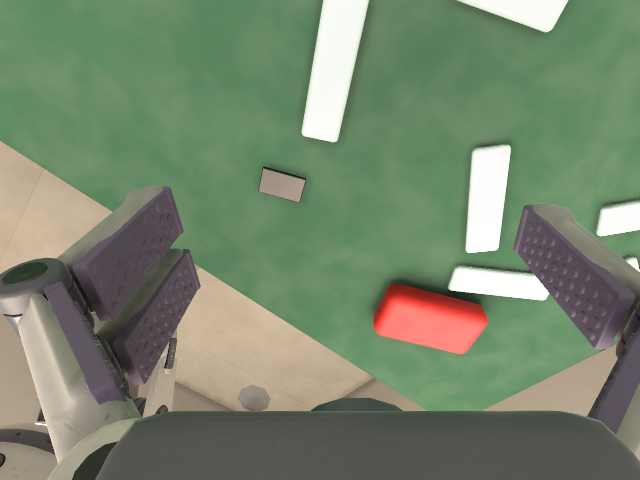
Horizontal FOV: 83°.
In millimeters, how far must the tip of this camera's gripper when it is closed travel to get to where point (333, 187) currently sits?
168

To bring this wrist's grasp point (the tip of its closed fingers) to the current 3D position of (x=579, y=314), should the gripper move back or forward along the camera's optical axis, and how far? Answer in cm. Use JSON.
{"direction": "back", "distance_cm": 3.7}

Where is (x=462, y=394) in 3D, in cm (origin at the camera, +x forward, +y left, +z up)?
(43.3, -17.1, -18.6)

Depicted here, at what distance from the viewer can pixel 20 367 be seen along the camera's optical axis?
1.332 m

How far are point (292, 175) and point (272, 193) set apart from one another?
0.076ft

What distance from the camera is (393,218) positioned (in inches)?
12.16

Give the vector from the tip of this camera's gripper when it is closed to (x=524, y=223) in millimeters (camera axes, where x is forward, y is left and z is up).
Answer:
(-9, -60, 3)

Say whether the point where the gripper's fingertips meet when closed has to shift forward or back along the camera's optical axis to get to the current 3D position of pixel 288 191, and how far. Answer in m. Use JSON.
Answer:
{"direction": "forward", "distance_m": 0.162}

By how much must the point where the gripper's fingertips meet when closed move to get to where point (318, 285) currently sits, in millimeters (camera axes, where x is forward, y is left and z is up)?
(219, 11, -47)

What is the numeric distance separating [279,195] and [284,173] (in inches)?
0.78

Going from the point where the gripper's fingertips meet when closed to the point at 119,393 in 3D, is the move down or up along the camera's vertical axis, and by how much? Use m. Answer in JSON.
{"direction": "down", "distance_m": 0.027}

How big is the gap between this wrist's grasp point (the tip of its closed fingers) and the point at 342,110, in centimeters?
15.3

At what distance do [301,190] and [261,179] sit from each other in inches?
1.31

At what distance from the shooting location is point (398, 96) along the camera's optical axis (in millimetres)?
256

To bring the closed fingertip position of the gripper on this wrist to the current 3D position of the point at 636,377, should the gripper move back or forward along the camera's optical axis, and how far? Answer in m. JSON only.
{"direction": "back", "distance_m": 0.068}

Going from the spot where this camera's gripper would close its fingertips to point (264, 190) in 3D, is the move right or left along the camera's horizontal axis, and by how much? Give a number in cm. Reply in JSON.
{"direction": "left", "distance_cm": 5.5}

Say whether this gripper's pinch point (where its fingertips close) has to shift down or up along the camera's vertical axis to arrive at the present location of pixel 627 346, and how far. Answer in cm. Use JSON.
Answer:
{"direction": "down", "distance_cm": 2.4}

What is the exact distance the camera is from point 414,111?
10.29 inches

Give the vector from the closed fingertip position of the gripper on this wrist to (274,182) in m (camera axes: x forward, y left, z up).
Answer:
(0.159, 0.047, 0.044)

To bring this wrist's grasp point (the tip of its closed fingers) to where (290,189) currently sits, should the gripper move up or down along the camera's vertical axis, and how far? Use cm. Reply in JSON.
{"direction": "up", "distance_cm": 3.9}
